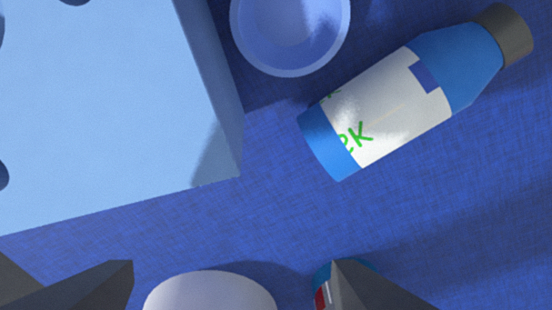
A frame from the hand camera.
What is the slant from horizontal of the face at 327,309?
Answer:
90 degrees
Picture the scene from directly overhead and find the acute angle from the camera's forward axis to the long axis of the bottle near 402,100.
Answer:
59 degrees
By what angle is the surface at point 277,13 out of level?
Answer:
0 degrees
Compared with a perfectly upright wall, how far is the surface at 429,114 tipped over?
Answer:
79 degrees
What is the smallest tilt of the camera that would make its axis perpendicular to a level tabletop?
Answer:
31 degrees
